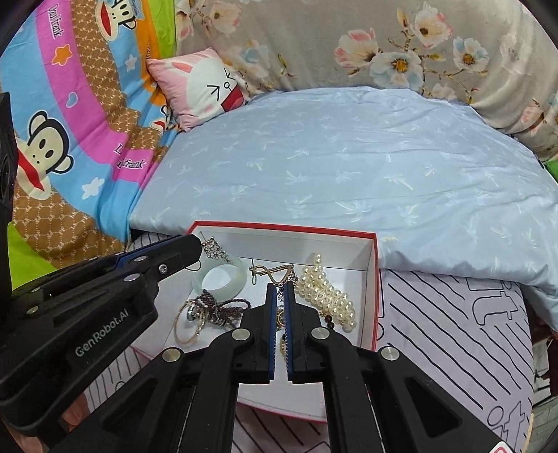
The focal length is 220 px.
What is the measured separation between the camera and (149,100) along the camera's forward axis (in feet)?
1.961

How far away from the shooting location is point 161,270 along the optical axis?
0.328 ft

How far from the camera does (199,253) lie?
0.446 ft

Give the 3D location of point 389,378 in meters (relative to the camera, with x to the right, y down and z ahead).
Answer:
(0.034, 0.046, 0.051)

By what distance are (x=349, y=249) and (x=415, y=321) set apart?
0.114 m

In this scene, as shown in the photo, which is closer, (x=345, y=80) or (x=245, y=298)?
(x=245, y=298)

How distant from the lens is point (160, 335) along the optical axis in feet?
0.717

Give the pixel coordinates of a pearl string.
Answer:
(327, 294)

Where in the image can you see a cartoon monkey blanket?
(63, 119)

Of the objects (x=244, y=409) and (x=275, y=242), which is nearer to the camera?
(x=244, y=409)

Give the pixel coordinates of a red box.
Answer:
(367, 281)

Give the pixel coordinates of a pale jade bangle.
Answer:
(222,281)

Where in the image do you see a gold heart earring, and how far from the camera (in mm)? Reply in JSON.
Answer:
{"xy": [274, 272], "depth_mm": 280}

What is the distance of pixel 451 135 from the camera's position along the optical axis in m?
0.463

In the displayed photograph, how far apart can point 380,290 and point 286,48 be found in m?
0.926

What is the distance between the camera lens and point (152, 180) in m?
0.469

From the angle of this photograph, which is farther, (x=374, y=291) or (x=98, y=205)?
(x=98, y=205)

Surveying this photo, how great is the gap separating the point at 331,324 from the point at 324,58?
0.924 metres

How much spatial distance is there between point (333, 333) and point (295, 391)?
0.497 feet

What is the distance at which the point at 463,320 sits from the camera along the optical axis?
6.91 inches

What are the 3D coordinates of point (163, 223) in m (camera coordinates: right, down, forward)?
(-0.196, -0.007, 0.345)

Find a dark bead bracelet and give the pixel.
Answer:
(222, 310)

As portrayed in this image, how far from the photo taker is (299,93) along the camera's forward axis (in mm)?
777
